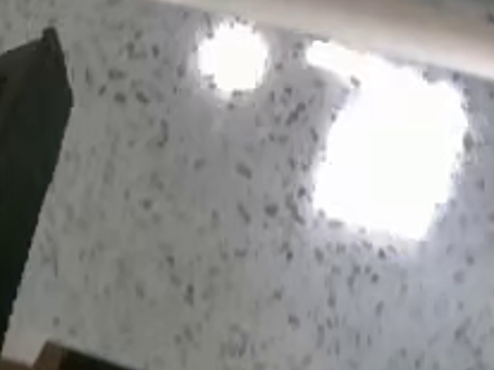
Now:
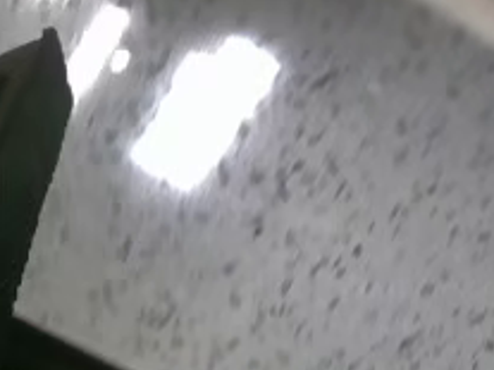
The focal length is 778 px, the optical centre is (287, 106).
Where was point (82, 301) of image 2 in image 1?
[171, 346]
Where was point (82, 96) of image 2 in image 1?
[115, 178]
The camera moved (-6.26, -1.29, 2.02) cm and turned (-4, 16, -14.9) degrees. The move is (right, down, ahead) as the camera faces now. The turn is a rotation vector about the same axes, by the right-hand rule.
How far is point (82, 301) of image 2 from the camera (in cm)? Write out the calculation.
Same point in image 1: (171, 346)
Lens distortion: small
Corrected for the turn = (171, 346) rotated by (4, -16, 14.9) degrees = (-118, 238)
Disparity in x = -118 - 82 = -200 px
Pixels from centre = -118 - 287 = -405 px
Depth = (focal length * move right - pixels from centre * move ahead) / disparity = (778 * (-6.26) - (-405) * 2.02) / (-200) = (-4870.28 - (-818.1)) / (-200) = -4052.18 / (-200) = 20.3 cm
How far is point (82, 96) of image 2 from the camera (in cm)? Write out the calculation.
Same point in image 1: (115, 178)
Lens distortion: small
Corrected for the turn = (115, 178) rotated by (4, -16, 14.9) degrees = (-139, 47)
Disparity in x = -139 - 82 = -221 px
Pixels from centre = -139 - 287 = -426 px
Depth = (focal length * move right - pixels from centre * move ahead) / disparity = (778 * (-6.26) - (-426) * 2.02) / (-221) = (-4870.28 - (-860.52)) / (-221) = -4009.76 / (-221) = 18.1 cm
